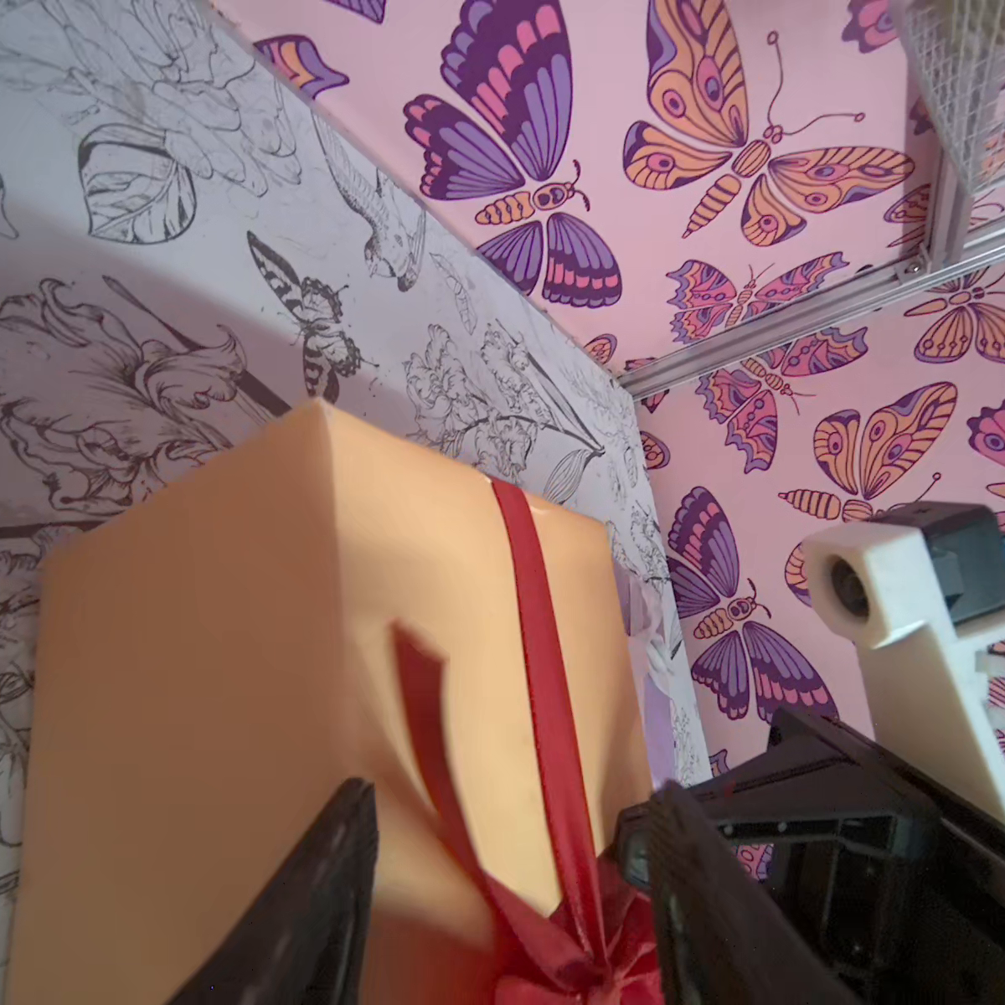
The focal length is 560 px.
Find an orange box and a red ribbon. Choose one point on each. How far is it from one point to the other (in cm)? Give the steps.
Orange box: at (217, 678), depth ≈ 13.3 cm
Red ribbon: at (579, 954), depth ≈ 13.5 cm
Difference in the image plane ≈ 10.6 cm
Depth difference = 13.5 − 13.3 = 0.2 cm
Straight-line distance = √(difference in the image plane² + depth difference²) = √(10.6² + 0.2²) = 10.6 cm
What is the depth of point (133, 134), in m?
0.250
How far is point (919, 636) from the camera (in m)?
0.165
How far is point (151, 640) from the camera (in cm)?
14.8
